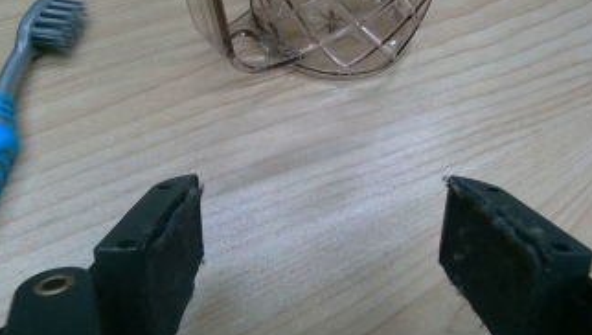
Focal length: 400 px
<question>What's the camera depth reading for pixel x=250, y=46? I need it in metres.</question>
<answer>Approximately 0.153 meters.</answer>
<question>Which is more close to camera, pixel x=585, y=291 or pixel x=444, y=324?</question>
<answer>Pixel x=585, y=291.</answer>
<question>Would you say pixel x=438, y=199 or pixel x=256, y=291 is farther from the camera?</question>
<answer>Pixel x=438, y=199.</answer>
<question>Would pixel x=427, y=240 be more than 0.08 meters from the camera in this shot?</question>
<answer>Yes.</answer>
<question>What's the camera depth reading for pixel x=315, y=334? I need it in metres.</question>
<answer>Approximately 0.109 meters.</answer>
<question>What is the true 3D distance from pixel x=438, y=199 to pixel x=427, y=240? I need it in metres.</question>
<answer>Approximately 0.016 meters.</answer>
